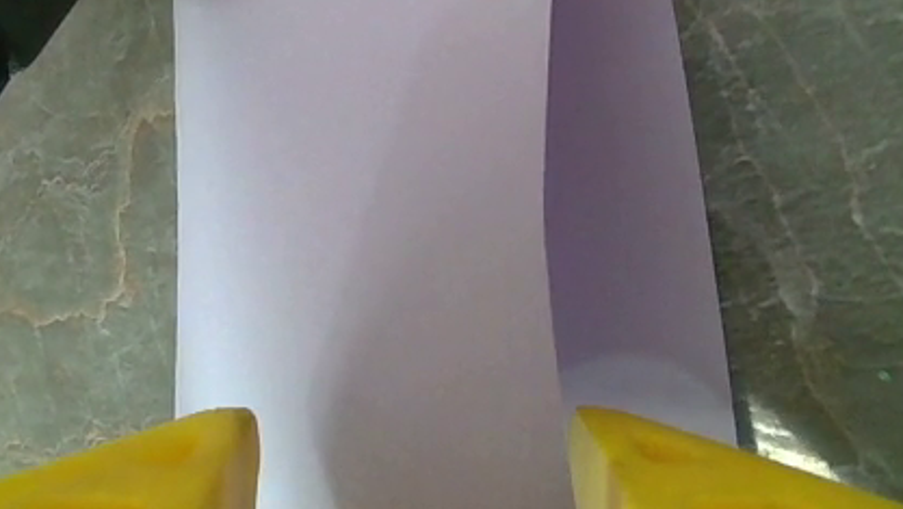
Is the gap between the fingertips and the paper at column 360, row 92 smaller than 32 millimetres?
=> nope
